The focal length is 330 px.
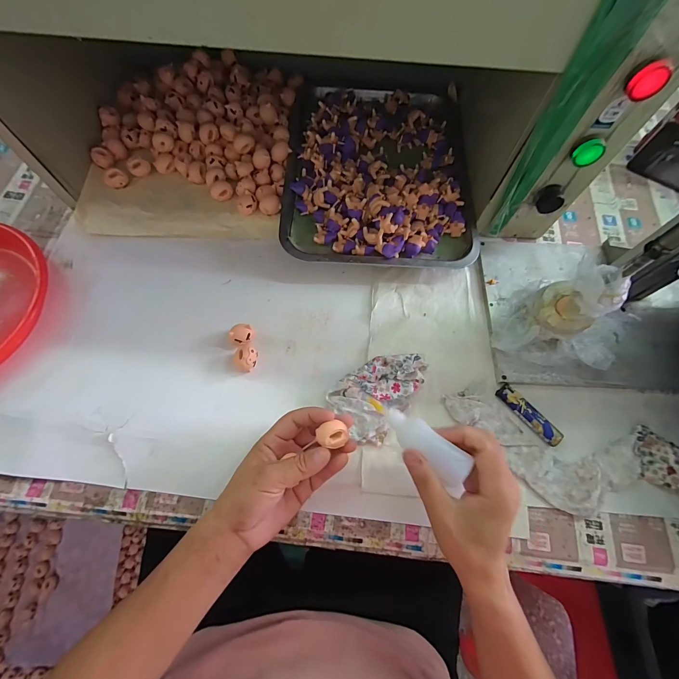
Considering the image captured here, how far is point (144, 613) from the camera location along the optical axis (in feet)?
0.877

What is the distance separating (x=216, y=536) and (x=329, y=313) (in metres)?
0.263

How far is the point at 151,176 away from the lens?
1.538 feet

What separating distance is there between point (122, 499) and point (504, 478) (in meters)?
0.366

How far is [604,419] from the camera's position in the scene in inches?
14.90

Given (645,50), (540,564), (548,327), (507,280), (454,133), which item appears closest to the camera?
(645,50)

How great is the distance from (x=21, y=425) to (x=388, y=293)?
0.435 m

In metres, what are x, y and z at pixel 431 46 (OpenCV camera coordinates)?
(0.095, -0.303, 0.337)

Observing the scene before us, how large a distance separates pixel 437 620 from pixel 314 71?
849 mm

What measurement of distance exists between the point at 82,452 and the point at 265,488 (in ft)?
0.686

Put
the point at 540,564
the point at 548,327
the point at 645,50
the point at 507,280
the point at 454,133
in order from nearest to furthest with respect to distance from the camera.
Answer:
the point at 645,50
the point at 540,564
the point at 548,327
the point at 507,280
the point at 454,133

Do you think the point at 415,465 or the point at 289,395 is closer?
the point at 415,465

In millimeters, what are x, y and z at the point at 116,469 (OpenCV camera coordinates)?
(-230, 134, 337)

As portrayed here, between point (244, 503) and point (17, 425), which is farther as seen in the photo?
point (17, 425)

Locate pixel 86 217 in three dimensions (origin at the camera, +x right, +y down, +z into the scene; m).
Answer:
(-0.345, -0.166, 0.444)

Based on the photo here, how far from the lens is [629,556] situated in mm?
330

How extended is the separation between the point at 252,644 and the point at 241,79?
73.1cm

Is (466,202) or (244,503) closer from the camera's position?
(244,503)

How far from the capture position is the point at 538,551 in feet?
1.086

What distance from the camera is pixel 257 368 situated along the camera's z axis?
1.273 ft

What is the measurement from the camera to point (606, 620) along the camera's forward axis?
478mm

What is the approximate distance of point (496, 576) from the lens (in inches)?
10.29

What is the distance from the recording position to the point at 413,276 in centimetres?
44.2
